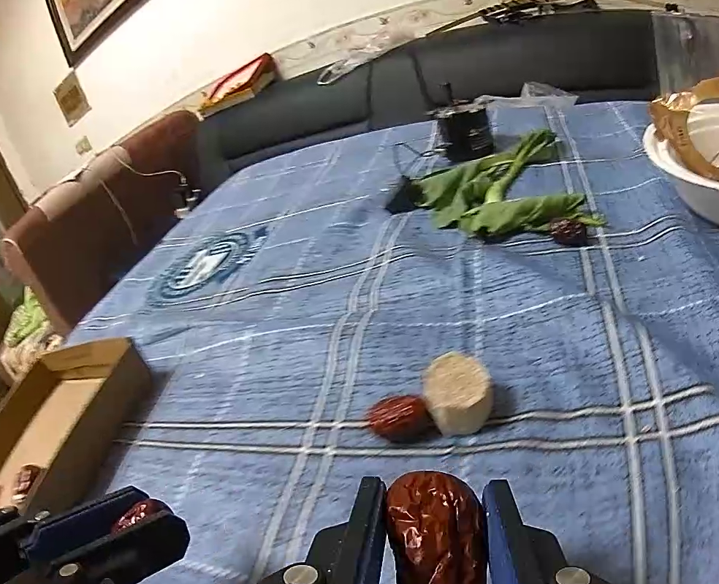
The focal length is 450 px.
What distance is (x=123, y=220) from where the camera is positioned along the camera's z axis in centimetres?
154.8

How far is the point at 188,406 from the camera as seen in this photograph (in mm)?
280

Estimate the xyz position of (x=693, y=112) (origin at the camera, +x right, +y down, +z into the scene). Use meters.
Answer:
(0.215, -0.137, 0.227)

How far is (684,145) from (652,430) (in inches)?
8.32

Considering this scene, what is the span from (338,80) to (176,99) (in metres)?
0.99

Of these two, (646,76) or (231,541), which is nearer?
(231,541)

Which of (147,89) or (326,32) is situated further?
(147,89)

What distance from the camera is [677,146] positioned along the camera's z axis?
0.24m

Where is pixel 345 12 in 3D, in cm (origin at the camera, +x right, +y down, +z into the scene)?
(-9.1, -100.6, 138.2)

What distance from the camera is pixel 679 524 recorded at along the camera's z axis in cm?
11.2

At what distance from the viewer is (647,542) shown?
0.372 feet

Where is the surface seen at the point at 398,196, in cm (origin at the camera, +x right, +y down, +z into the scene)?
(3.3, -8.5, 39.1)

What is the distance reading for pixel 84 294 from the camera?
56.28 inches

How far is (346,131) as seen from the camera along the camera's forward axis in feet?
4.50

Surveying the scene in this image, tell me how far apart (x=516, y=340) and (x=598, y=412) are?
0.209 feet

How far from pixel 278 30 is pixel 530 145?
149.4 centimetres

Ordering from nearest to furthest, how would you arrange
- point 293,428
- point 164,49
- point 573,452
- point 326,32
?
1. point 573,452
2. point 293,428
3. point 326,32
4. point 164,49

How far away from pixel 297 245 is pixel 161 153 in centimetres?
157.4

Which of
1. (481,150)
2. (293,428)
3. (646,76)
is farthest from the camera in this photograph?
(646,76)

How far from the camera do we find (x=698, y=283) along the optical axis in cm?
19.8

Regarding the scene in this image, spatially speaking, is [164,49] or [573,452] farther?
[164,49]

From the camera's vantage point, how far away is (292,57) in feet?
5.11

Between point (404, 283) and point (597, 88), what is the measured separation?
3.527ft
